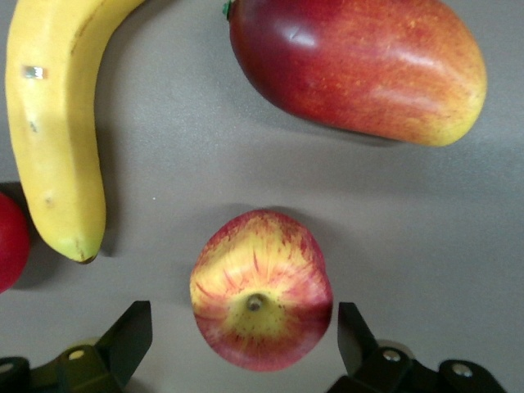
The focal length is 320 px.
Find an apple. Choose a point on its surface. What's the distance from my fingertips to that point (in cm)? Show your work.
Where the fingertips would meet: at (244, 320), depth ≈ 16.4 cm
Apple: at (360, 70), depth ≈ 12.4 cm
Forward = object depth − fingertip depth = 12.4 − 16.4 = -4.0 cm
Right of the fingertips ≈ 4.8 cm
Down from the fingertips ≈ -11.3 cm
Total distance = √(forward² + right² + down²) = √((-4.0)² + 4.8² + (-11.3)²) = 12.9 cm
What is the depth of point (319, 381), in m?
0.211
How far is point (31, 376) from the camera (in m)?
0.101
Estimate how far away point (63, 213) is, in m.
0.172
